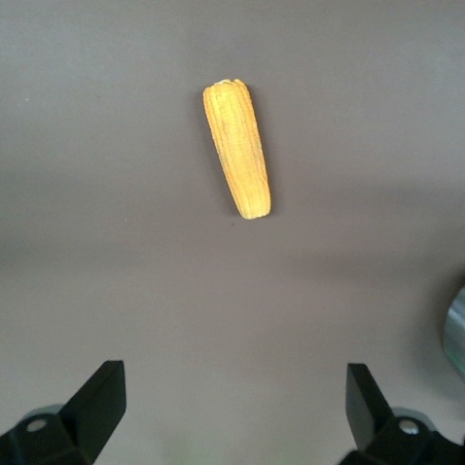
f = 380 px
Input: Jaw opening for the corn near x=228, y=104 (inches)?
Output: 2 in
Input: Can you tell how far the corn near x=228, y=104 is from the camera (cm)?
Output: 39 cm
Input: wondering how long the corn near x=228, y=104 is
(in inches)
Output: 6 in
